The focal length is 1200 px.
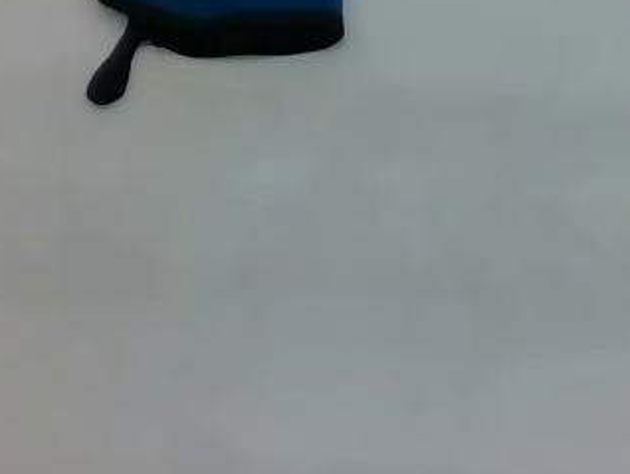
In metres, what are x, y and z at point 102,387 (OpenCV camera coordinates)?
(-0.082, 0.058, 0.480)

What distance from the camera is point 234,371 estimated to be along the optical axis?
48.3 centimetres

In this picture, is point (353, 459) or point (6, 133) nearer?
point (353, 459)

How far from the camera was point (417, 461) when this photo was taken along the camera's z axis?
1.533ft

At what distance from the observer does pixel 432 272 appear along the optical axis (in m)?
0.50

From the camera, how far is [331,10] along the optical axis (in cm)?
55.0

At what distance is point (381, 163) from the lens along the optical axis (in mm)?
523

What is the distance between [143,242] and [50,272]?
1.52 inches

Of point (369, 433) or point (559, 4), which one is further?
point (559, 4)

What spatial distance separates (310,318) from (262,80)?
11.6cm

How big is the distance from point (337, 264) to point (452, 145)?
77 mm

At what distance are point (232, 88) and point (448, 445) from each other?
185 mm

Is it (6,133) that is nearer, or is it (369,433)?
(369,433)

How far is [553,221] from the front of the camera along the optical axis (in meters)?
0.51

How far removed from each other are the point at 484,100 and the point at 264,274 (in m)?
0.13

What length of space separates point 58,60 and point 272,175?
0.368ft

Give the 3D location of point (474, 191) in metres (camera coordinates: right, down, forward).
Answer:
(0.069, -0.020, 0.517)

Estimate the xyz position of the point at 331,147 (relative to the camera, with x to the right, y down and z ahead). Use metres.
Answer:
(0.007, -0.039, 0.526)

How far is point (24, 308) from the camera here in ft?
1.62

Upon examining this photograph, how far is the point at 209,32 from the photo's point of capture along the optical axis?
0.55 m

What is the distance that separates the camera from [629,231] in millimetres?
509
